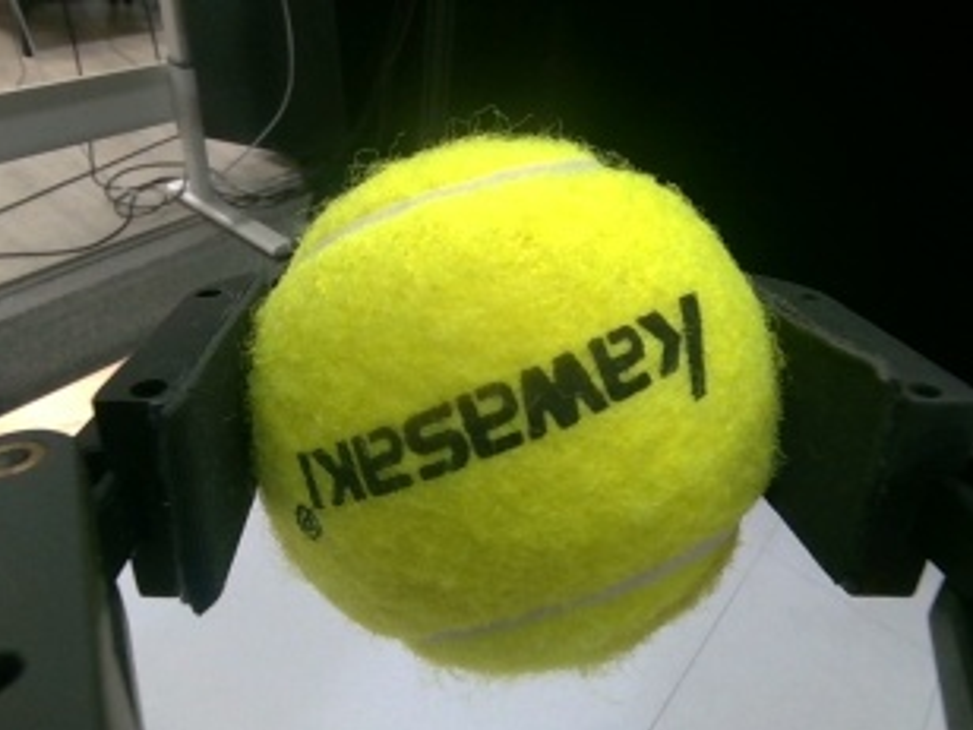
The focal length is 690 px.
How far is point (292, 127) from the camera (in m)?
1.920
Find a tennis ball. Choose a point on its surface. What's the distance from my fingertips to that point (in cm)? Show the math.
Where the fingertips would meet: pixel (484, 349), depth ≈ 10.8 cm
Tennis ball: pixel (516, 399), depth ≈ 5.7 cm
Forward = object depth − fingertip depth = 5.7 − 10.8 = -5.1 cm
Right of the fingertips ≈ 0.0 cm
Down from the fingertips ≈ 0.6 cm
Total distance = √(forward² + right² + down²) = √((-5.1)² + 0.0² + 0.6²) = 5.1 cm
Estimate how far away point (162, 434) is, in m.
0.067
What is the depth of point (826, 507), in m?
0.079
